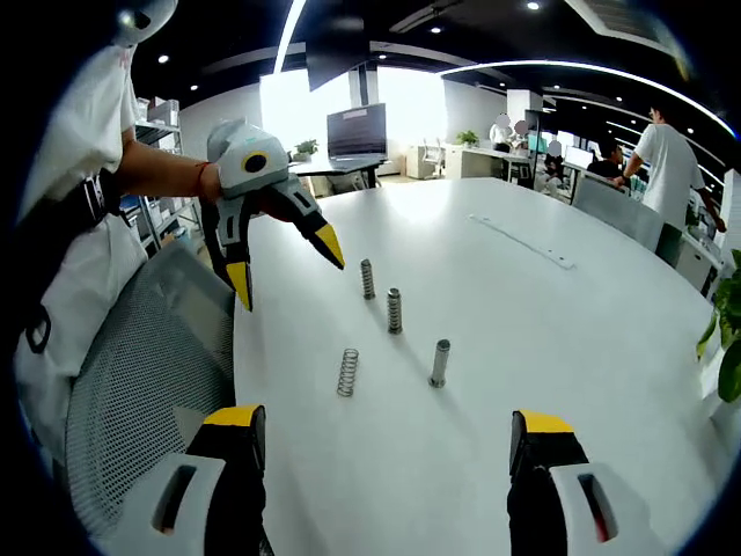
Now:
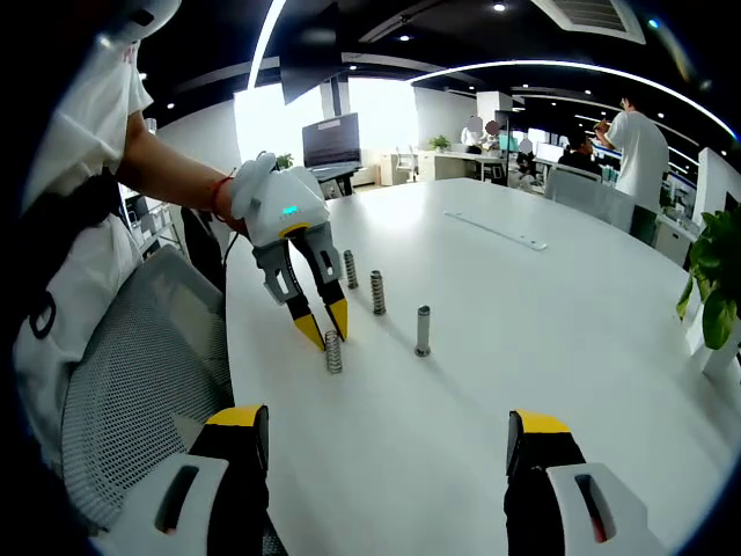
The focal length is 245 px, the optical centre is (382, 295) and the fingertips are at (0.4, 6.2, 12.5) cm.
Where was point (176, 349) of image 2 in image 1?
[181, 351]
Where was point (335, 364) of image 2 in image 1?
[346, 387]
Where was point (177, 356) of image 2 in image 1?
[182, 358]
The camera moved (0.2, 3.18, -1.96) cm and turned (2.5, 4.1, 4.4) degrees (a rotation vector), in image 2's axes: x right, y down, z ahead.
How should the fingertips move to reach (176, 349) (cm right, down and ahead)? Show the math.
In image 1: (181, 351)
Lens distortion: too large to triangulate
Depth ~ 21.4 cm
Right of the camera ~ -25.0 cm
Down from the camera ~ 6.6 cm
From the fingertips = (right, down, depth) - fingertips = (-25.0, 6.6, 21.4) - (0.4, 6.2, 12.5) = (-25.4, 0.4, 8.9) cm
Between the fingers? no
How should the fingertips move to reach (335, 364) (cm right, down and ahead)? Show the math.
In image 1: (346, 387)
Lens distortion: small
With the camera's turn undone = (346, 387) rotated by (-2.5, -4.1, -4.4) degrees = (335, 404)
Parallax in y = 404 - 364 = 40 px
Pixels from centre = 404 - 295 = 109 px
Depth = (focal length * move down - pixels from centre * move ahead) / parallax = (245 * 3.18 - 109 * (-1.96)) / 40 = (779.1 - (-213.64)) / 40 = 992.74 / 40 = 24.8 cm
Right of the camera ~ -5.0 cm
Down from the camera ~ 7.3 cm
From the fingertips = (right, down, depth) - fingertips = (-5.0, 7.3, 24.8) - (0.4, 6.2, 12.5) = (-5.4, 1.1, 12.3) cm
Between the fingers? no
